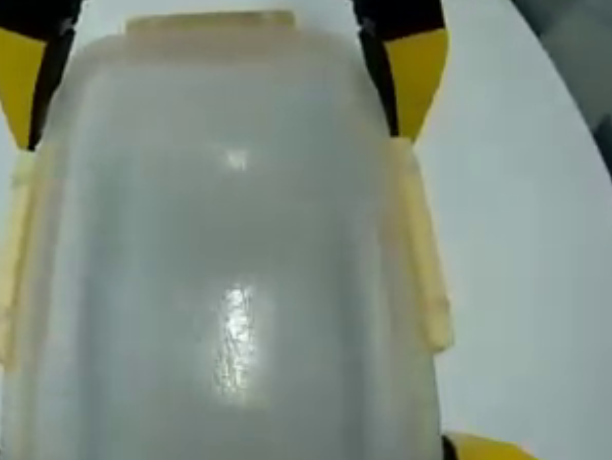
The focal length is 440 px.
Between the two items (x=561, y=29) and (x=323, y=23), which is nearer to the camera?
(x=323, y=23)

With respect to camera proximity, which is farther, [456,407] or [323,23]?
[323,23]

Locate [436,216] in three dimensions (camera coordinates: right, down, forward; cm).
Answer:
(6.4, -0.7, 20.7)

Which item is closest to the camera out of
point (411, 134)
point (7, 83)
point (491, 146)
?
point (7, 83)

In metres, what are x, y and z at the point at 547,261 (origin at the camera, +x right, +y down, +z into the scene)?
(0.130, 0.015, 0.207)

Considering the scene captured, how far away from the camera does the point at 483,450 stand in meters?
0.095

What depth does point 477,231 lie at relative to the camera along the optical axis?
0.207m

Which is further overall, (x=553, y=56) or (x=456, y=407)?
(x=553, y=56)

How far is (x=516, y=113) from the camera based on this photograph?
25.1 cm

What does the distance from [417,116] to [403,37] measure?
27mm

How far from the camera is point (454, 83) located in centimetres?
25.3

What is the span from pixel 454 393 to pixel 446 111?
15.3 centimetres

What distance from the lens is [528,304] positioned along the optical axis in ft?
0.637

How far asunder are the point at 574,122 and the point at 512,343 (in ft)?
0.575

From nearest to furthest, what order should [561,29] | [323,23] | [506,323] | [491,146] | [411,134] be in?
[411,134] < [506,323] < [491,146] < [323,23] < [561,29]

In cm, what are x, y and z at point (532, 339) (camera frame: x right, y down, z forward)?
(11.3, 5.0, 18.7)

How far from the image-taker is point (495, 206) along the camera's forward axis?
216 mm

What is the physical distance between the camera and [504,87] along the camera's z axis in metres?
0.260

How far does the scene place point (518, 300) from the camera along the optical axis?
0.194 meters

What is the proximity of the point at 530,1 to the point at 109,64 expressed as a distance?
35.8cm

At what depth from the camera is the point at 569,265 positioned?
8.20 inches

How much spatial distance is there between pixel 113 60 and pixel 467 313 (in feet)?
0.622

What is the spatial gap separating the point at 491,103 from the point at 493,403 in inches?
6.88
